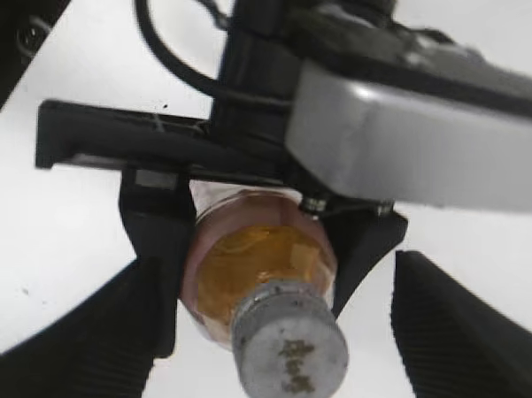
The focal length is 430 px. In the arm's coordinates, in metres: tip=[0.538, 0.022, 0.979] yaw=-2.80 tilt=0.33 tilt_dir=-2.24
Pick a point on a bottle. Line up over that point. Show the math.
Bottle: at (257, 256)
Where the gripper would land: (281, 287)
Gap right in the image ≈ -0.001 m
Gap up in the image ≈ -0.001 m
Image right, in the arm's axes = (cos(yaw), sin(yaw)) = (cos(-2.80), sin(-2.80)) = (-0.942, -0.335)
Image up, in the arm's axes = (-sin(yaw), cos(yaw)) = (0.335, -0.942)
Move = gap right × image right + gap up × image up = -0.001 × (-0.942, -0.335) + (-0.001) × (0.335, -0.942) = (0.001, 0.001) m
Target = tip + move = (0.538, 0.022) + (0.001, 0.001) = (0.539, 0.023) m
Distance to move = √(0.001² + 0.001²) = 0.001 m
Lined up to begin with (within 0.02 m)? 0.001 < 0.02, so yes
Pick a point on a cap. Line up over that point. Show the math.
Cap: at (290, 354)
Where the gripper would land: (281, 287)
Gap right in the image ≈ -0.002 m
Gap up in the image ≈ -0.012 m
Image right, in the arm's axes = (cos(yaw), sin(yaw)) = (cos(-2.80), sin(-2.80)) = (-0.942, -0.335)
Image up, in the arm's axes = (-sin(yaw), cos(yaw)) = (0.335, -0.942)
Move = gap right × image right + gap up × image up = -0.002 × (-0.942, -0.335) + (-0.012) × (0.335, -0.942) = (-0.002, 0.012) m
Target = tip + move = (0.538, 0.022) + (-0.002, 0.012) = (0.536, 0.034) m
Distance to move = √((-0.002)² + 0.012²) = 0.012 m
Lined up to begin with (within 0.02 m)? 0.012 < 0.02, so yes
